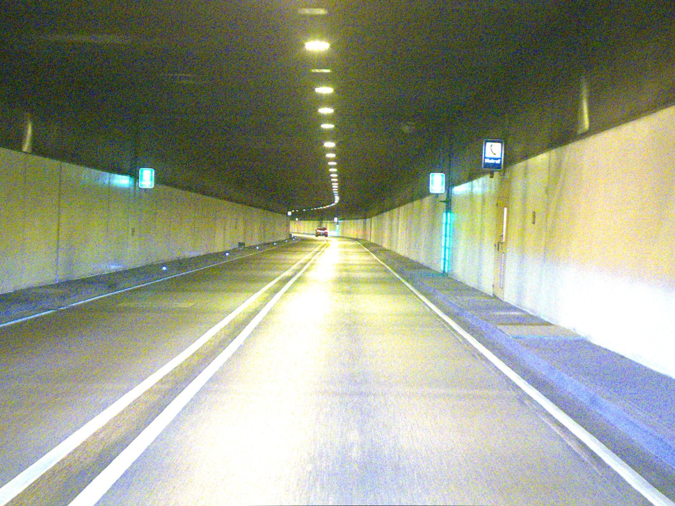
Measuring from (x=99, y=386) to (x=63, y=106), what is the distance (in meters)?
18.0

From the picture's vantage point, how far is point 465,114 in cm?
4310

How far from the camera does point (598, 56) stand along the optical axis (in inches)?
757

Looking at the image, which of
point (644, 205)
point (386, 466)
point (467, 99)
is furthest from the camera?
point (467, 99)

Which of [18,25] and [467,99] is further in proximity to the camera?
[467,99]

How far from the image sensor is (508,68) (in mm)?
30550

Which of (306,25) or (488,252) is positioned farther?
(488,252)

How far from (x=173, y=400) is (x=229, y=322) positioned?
10.0 meters

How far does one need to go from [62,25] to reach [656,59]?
12382 mm

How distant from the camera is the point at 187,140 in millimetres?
53670

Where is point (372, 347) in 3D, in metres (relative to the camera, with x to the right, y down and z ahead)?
(0.45, 1.20, 18.52)

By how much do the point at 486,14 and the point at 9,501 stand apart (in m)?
16.1

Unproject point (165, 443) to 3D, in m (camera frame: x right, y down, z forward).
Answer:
(-1.21, 1.33, 10.16)

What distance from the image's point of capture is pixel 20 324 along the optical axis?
72.6ft

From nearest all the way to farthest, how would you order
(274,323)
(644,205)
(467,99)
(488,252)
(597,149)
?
(644,205) → (597,149) → (274,323) → (488,252) → (467,99)

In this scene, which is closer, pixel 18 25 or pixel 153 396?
pixel 153 396

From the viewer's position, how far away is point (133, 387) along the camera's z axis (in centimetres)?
1365

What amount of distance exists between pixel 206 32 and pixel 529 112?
636 centimetres

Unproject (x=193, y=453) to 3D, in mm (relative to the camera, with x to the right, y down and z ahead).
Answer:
(-970, 1341, 9753)

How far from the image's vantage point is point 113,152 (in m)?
37.5

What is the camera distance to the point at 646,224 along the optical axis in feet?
52.0

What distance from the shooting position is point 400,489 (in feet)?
27.9

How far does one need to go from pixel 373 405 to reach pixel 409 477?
3.57m
